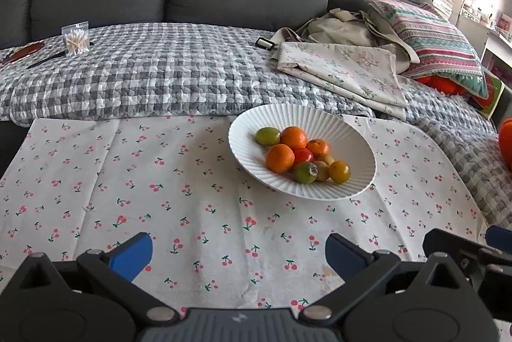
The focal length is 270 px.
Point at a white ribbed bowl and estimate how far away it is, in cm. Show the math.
Position in the image: (357, 147)
Opposite edges: (228, 129), (375, 173)
Size in pixels = sqrt((375 - 228)^2 + (173 - 129)^2) = 153 px
Physical size: about 21.2 cm
Depth = focal length * physical size / size in pixels = 270 * 21.2 / 153 = 37.4 cm
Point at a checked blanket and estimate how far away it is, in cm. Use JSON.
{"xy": [156, 75], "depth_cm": 44.6}
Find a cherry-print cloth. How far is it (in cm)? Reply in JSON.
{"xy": [171, 190], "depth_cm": 33.2}
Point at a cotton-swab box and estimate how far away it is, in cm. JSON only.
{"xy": [76, 37], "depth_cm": 49.4}
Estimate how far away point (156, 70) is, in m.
0.452
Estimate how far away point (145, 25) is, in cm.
72.9
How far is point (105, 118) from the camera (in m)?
0.424
